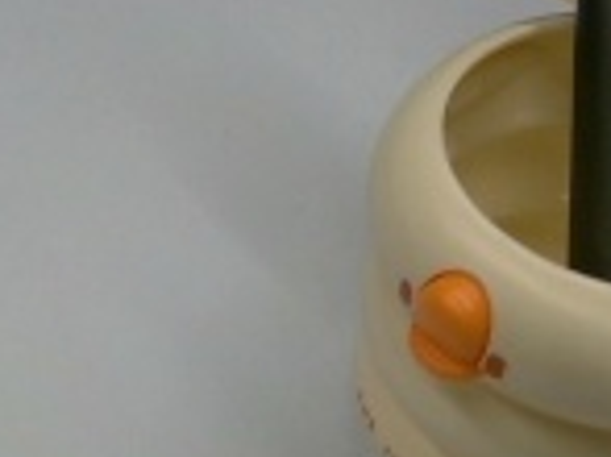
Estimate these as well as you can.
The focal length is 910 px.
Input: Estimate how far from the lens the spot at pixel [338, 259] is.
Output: Around 29.3cm.
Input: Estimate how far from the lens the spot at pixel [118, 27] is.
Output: Around 37.6cm.
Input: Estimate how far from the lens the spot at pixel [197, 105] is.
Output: Around 34.3cm.
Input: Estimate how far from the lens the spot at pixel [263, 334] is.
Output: Around 27.2cm.
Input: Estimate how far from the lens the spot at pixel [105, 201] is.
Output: Around 31.0cm.
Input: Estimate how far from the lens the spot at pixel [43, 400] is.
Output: Around 25.6cm.
